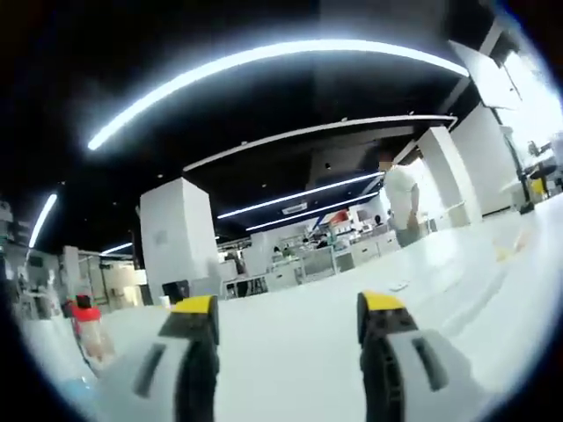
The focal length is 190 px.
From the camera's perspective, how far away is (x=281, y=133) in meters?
2.832

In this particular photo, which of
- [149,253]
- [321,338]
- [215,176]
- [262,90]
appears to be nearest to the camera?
[321,338]

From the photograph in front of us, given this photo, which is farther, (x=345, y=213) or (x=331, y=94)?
(x=345, y=213)

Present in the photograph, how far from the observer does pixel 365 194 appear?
4993 millimetres

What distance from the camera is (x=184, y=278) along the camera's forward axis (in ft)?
7.863

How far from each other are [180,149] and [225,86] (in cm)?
125.2

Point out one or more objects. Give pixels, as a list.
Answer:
- red-capped bottle (86, 327)

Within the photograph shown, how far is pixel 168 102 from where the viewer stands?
1.674m

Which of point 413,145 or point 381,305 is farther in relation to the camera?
point 413,145

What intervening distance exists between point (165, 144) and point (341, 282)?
2.877m

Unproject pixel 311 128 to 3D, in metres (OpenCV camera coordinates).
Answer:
(0.437, -1.359, 2.835)

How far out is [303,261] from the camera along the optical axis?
7.690 ft

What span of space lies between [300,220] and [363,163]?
235.7cm

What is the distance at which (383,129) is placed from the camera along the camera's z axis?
3423 mm

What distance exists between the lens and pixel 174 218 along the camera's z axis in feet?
8.703

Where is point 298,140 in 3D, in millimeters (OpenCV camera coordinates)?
(242, -1293, 3212)

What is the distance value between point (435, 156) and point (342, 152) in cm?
256.5

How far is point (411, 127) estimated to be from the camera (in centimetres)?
346.2
